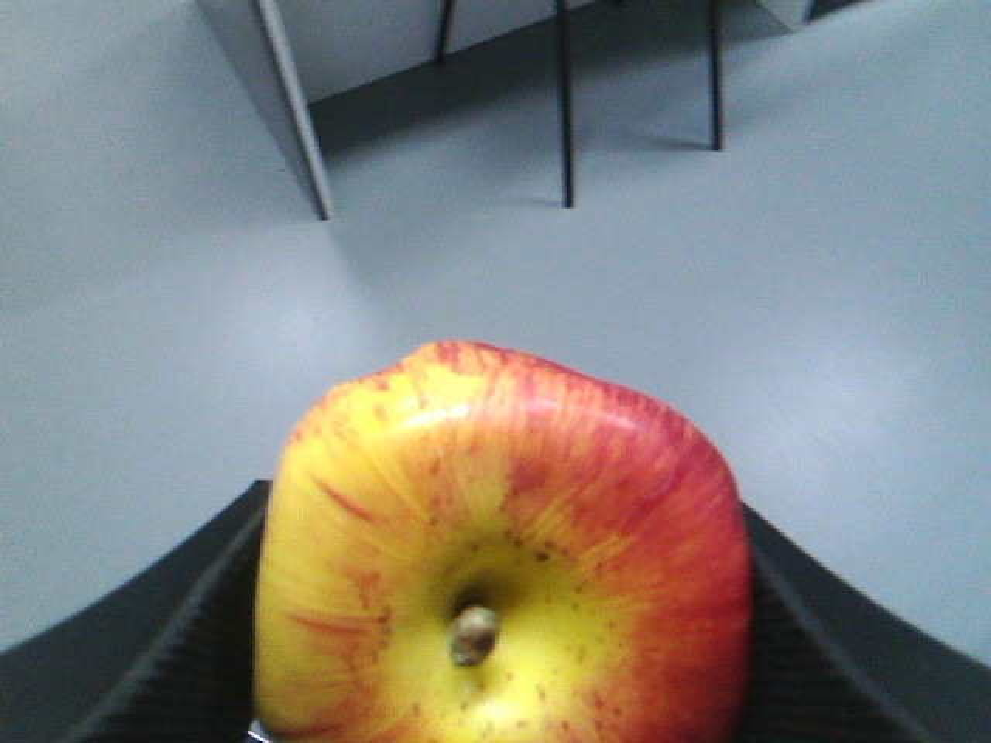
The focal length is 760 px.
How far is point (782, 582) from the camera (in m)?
0.10
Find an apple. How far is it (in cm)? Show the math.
Position in the image: (507, 548)
Edges: (264, 542), (748, 542)
Apparent size = 748 - 264 = 484 px
Physical size ~ 6.7 cm
Depth = focal length * physical size / apparent size = 760 * 6.7 / 484 = 10.5 cm
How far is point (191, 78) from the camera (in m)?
1.71
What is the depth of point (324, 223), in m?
1.50
